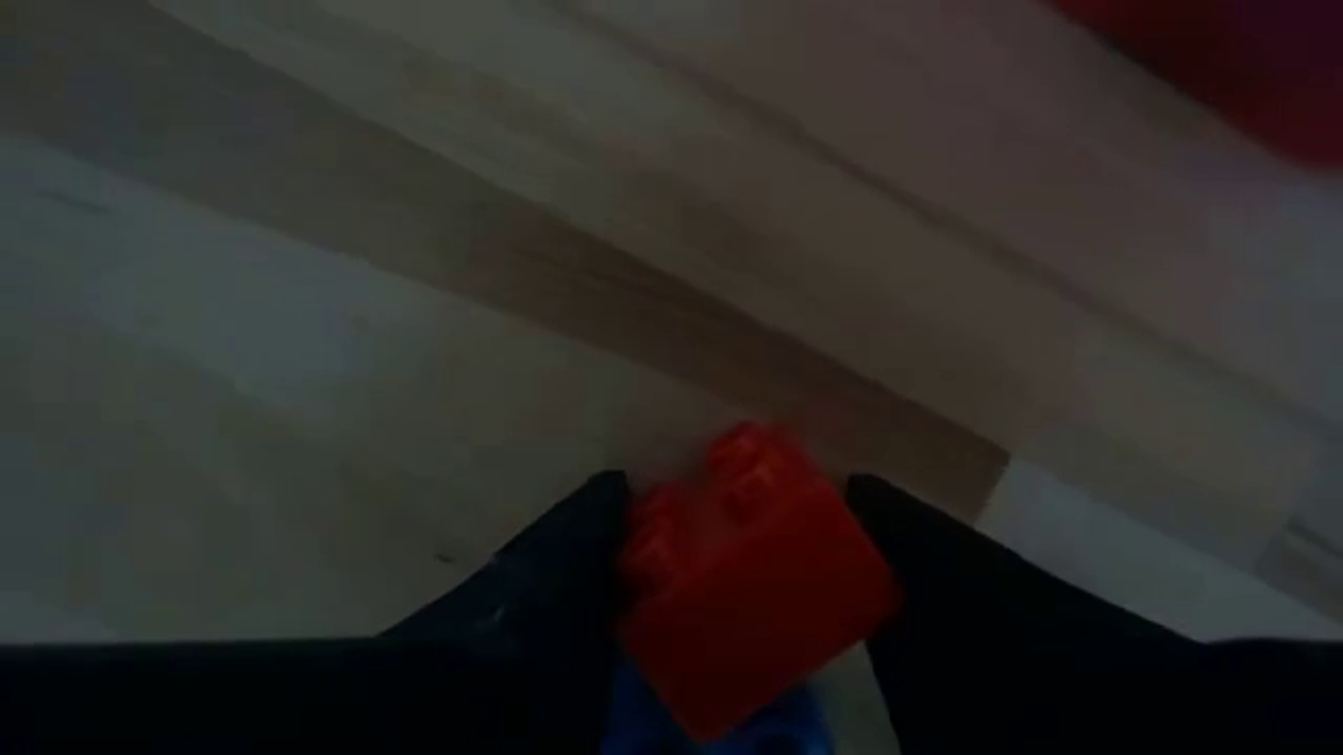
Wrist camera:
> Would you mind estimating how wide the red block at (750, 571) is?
Approx. 3.0 cm.
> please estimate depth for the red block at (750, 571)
Approx. 7.6 cm.
